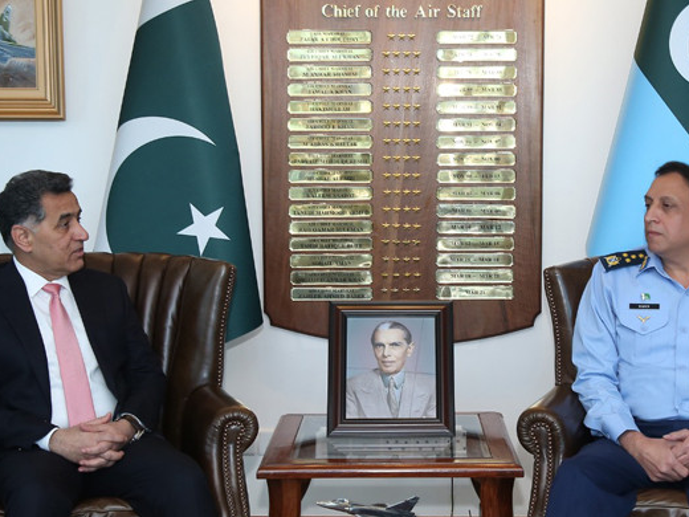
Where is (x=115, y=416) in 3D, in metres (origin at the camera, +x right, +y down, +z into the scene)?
(-0.65, 0.45, 2.90)

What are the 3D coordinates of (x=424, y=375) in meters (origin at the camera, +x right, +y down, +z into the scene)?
(0.23, 0.33, 2.88)

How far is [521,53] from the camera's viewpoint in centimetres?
362

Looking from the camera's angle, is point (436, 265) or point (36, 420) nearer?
point (36, 420)

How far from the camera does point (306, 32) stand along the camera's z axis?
3643mm

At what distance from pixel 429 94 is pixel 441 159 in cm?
24

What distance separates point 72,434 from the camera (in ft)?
8.82

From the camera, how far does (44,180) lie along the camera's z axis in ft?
9.44

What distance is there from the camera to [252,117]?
3722 millimetres

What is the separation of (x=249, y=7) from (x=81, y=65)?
66cm

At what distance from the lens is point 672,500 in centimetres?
255

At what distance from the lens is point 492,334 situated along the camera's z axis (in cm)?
372

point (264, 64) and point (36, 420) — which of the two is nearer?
point (36, 420)

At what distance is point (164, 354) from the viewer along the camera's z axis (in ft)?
10.4

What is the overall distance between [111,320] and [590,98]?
1.90 m

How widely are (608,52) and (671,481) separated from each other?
1.68 metres

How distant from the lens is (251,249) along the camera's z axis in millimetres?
3548

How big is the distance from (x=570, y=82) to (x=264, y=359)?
1.53 metres

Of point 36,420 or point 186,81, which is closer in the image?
point 36,420

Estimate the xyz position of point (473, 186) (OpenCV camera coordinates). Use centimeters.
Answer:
(47, -26, 367)

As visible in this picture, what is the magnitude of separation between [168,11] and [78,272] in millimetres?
1010
